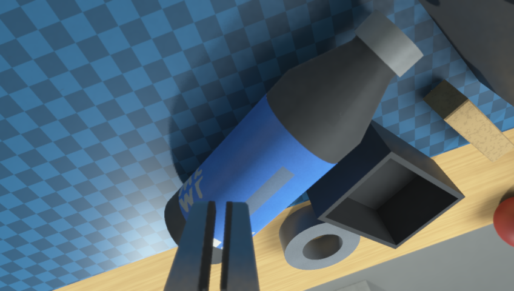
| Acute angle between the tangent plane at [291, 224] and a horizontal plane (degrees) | 90 |
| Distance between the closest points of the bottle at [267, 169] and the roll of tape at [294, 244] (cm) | 4.7 |
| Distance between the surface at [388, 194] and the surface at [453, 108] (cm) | 9.1 |
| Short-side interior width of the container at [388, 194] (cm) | 5.4 |
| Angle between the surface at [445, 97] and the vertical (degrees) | 0 |
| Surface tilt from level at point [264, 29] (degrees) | 0 |
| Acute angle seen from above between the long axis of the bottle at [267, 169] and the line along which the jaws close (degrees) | 51 |
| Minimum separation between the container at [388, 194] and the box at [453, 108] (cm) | 2.6 |
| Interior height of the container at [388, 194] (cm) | 3.3 |
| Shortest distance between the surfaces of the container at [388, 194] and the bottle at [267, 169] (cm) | 2.1 |
